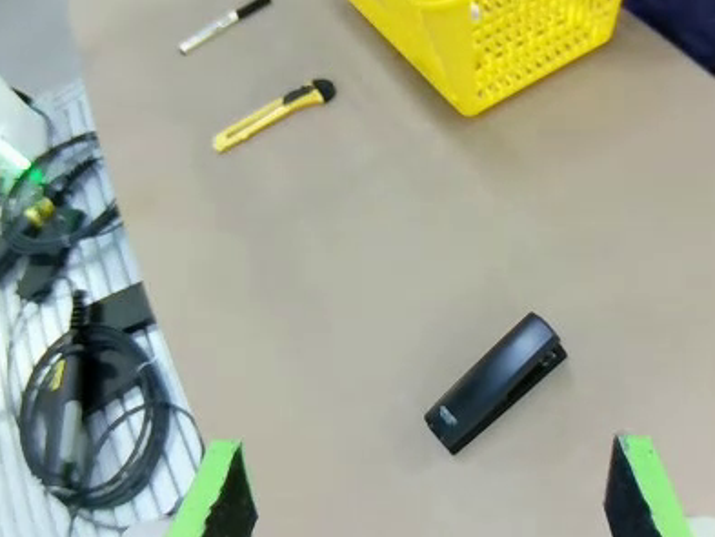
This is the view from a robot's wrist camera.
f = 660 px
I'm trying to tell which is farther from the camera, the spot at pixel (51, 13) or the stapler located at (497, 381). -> the spot at pixel (51, 13)
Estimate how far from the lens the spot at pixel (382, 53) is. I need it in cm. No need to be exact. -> approximately 72 cm
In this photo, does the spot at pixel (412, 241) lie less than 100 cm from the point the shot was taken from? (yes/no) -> yes
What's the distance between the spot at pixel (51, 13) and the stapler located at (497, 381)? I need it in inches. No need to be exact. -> approximately 122 in
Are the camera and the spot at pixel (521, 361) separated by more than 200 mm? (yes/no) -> yes
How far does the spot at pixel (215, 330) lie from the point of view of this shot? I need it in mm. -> approximately 597 mm
